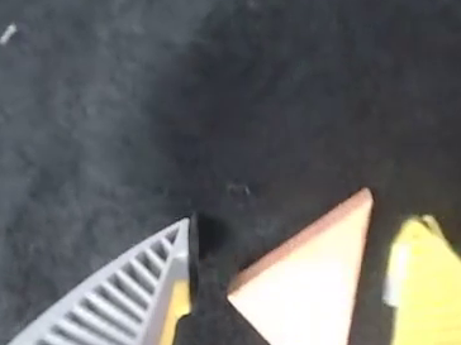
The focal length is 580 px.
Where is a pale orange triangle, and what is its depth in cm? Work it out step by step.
Location: (303, 297)
Edges: (235, 280), (354, 301)
Span in the image = sqrt((354 - 235)**2 + (301 - 280)**2) = 121 px
Physical span ~ 2.4 cm
Distance = focal length * physical span / span in the image = 580 * 2.4 / 121 = 11.5 cm
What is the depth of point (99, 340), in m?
0.090
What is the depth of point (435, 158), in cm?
10.8
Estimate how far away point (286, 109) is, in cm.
10.6
